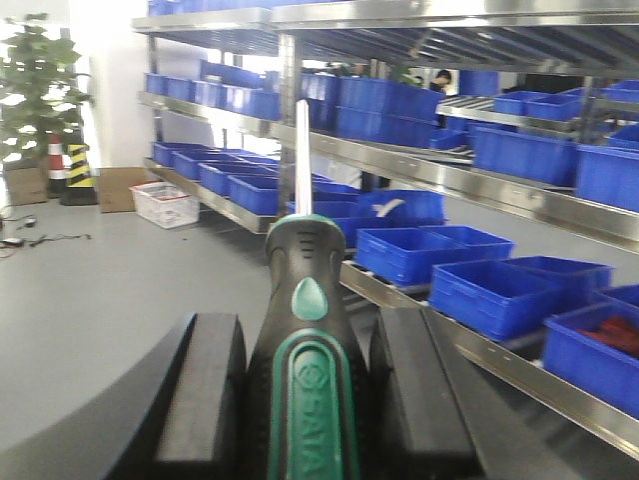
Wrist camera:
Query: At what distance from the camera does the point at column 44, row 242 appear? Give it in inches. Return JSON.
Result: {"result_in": 125.7}
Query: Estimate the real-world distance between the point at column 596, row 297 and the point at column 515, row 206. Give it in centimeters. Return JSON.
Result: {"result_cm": 67.2}
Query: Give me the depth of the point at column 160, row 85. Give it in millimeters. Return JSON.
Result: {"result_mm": 3548}
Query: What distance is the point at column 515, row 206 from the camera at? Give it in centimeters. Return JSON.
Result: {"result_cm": 146.8}
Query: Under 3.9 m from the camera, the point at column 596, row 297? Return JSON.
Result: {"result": true}
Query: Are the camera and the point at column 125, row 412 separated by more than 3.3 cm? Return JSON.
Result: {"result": true}
